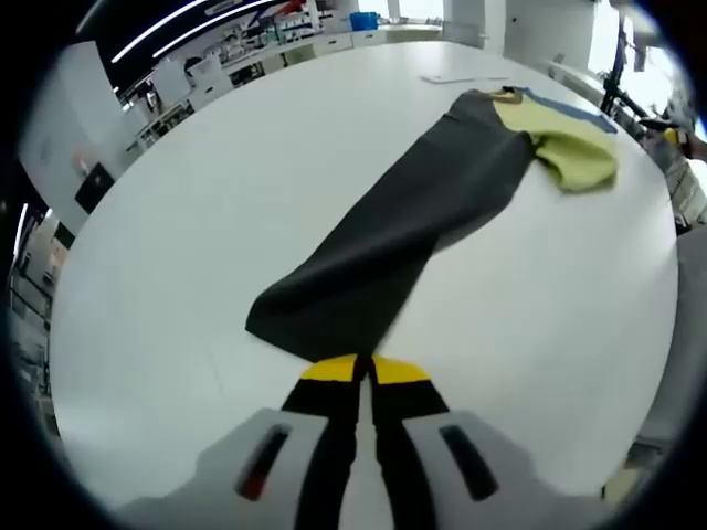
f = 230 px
Depth of the broad white table @ (200, 221) from the viewer (centimeters)? Format: JSON Answer: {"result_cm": 21.7}
How far from the camera would you say the dark grey sleeve @ (365, 276) is (centimeters)? Format: JSON Answer: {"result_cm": 15.4}
Tell me the depth offset from the surface at (177, 256) to the thin flat sheet @ (447, 78). Report lengths in centimeters. Format: JSON Answer: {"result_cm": 15.1}
which is deeper the garment @ (420, 210) or the surface at (243, 205)
Format: JSON Answer: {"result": "surface at (243, 205)"}
What's the range from the camera to the surface at (262, 389) (centimeters)? Format: JSON Answer: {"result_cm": 13.0}
